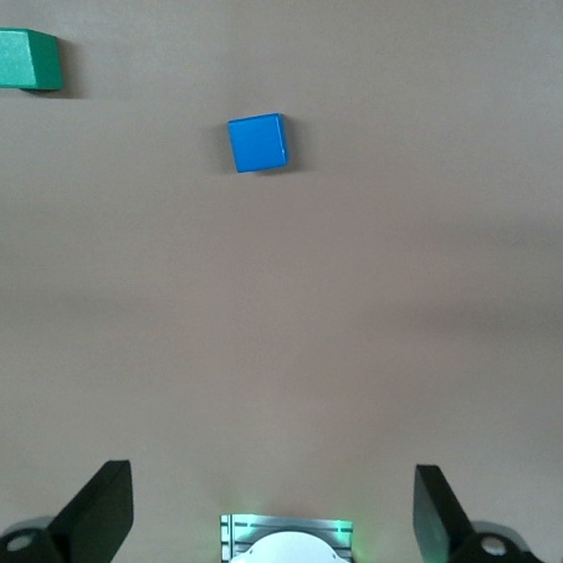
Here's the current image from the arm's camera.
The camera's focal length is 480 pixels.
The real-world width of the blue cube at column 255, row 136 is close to 5 centimeters.
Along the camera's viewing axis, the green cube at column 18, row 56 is 44 centimeters out.
